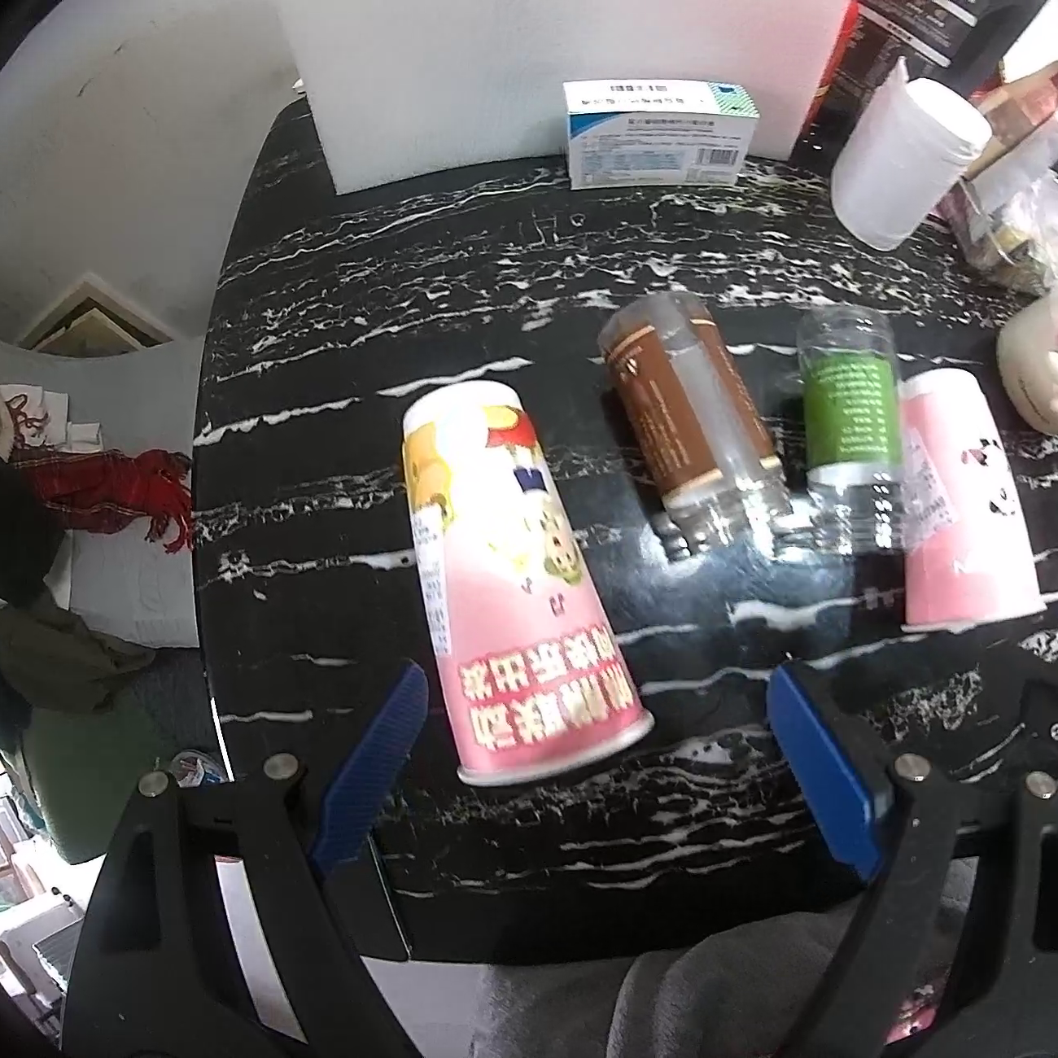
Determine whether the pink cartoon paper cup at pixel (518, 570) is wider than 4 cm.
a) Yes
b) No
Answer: a) Yes
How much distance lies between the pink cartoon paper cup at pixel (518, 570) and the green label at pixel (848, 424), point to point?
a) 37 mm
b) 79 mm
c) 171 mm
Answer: c) 171 mm
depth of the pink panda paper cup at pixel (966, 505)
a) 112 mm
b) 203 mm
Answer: b) 203 mm
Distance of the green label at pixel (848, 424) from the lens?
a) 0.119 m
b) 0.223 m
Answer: b) 0.223 m
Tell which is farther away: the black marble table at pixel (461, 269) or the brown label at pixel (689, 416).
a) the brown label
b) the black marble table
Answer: b) the black marble table
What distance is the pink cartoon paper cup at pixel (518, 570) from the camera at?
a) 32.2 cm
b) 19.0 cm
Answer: b) 19.0 cm
